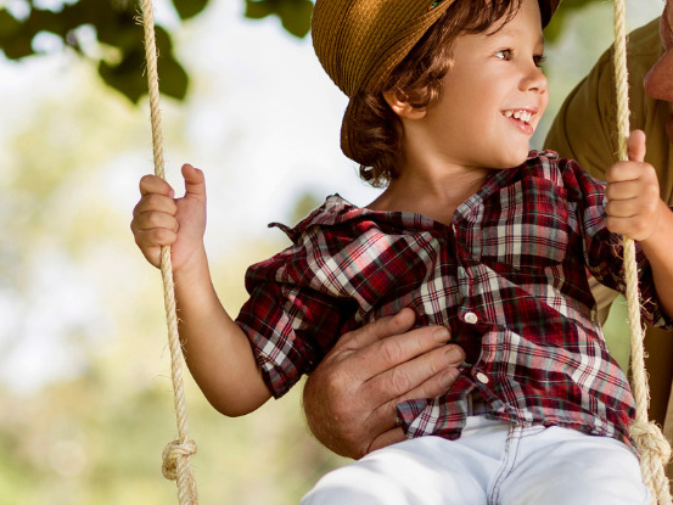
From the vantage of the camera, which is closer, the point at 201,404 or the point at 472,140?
the point at 472,140

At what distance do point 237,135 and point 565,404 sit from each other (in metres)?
14.0

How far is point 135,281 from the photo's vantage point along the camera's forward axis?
14998 mm

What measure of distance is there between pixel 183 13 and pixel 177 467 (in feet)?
6.12

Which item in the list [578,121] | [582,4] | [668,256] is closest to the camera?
[668,256]

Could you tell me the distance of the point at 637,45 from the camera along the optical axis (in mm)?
2470

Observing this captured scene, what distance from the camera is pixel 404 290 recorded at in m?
2.09

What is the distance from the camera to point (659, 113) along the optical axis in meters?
2.33

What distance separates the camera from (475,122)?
2.00 meters

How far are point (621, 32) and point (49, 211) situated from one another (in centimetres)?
1379

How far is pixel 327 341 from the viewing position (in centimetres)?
216

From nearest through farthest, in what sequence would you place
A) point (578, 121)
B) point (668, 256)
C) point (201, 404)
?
point (668, 256) → point (578, 121) → point (201, 404)

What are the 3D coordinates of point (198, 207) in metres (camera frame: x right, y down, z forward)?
(-0.16, -0.05, 2.01)

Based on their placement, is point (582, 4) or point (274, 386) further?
point (582, 4)

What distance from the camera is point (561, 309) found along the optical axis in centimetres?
195

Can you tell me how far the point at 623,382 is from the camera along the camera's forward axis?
1959mm

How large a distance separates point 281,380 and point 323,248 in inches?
6.9

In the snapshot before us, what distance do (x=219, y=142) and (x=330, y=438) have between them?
44.9 feet

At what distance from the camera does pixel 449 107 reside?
203cm

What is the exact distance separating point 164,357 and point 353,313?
12579 millimetres

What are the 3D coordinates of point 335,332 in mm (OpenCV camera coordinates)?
(-1, 103, 2157)

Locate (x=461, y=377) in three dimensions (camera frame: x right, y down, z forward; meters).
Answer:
(0.15, 0.15, 1.96)
